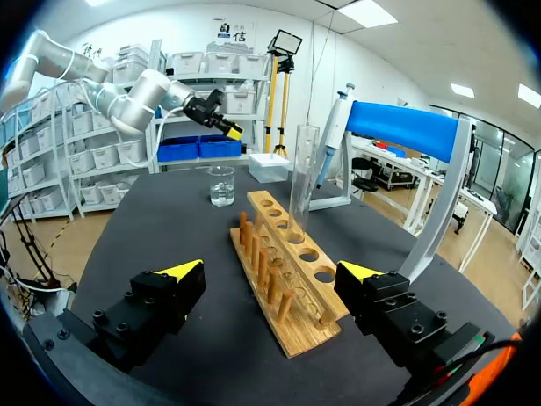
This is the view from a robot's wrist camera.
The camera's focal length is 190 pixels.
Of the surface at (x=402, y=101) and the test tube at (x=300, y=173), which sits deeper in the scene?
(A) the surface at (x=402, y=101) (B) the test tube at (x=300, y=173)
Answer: (A) the surface at (x=402, y=101)
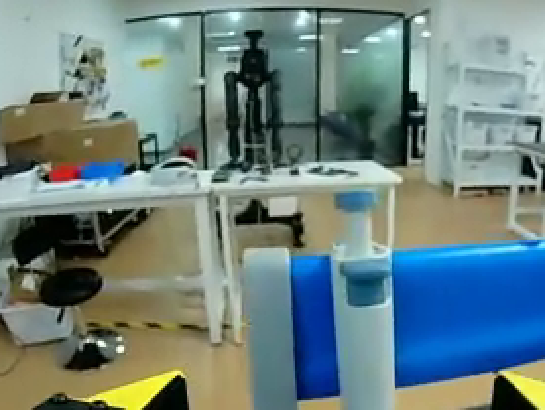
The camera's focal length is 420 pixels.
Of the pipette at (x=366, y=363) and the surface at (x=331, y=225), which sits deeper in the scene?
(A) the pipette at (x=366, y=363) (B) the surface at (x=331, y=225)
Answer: (B) the surface at (x=331, y=225)
